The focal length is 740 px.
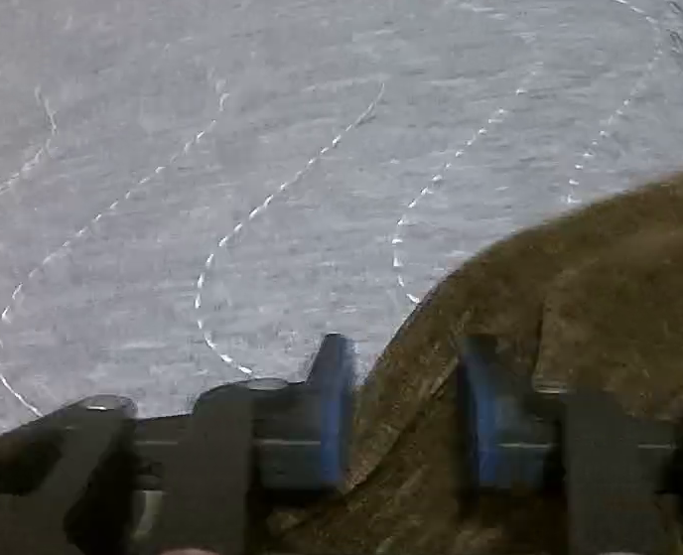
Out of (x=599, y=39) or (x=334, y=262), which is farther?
(x=599, y=39)

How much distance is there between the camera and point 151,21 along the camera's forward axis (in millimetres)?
237

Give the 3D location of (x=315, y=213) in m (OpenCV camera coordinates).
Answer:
(-0.007, -0.017, 0.197)

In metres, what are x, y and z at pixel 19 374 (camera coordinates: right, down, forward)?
(-0.080, 0.026, 0.170)

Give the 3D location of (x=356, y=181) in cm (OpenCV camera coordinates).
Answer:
(0.4, -2.6, 20.2)

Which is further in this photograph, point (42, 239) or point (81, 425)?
point (42, 239)

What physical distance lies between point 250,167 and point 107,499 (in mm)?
134

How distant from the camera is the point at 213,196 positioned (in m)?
0.199

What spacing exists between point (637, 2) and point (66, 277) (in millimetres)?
220

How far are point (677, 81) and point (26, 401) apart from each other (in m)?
0.221

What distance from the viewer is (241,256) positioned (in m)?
0.190

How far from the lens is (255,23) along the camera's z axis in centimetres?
23.7

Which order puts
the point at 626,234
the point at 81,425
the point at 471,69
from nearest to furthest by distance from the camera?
1. the point at 81,425
2. the point at 626,234
3. the point at 471,69

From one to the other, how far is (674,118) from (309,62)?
0.392 feet

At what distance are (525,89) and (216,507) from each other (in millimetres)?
182

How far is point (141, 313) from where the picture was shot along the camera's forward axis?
7.10 inches

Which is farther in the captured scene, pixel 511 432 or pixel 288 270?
pixel 288 270

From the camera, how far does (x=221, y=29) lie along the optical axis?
9.24 inches

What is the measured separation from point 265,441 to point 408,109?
14.2 centimetres

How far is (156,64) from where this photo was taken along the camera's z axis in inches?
8.88

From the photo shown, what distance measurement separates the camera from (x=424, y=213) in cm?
19.7

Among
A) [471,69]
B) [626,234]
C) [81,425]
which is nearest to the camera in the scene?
[81,425]

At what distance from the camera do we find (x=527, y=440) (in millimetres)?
99
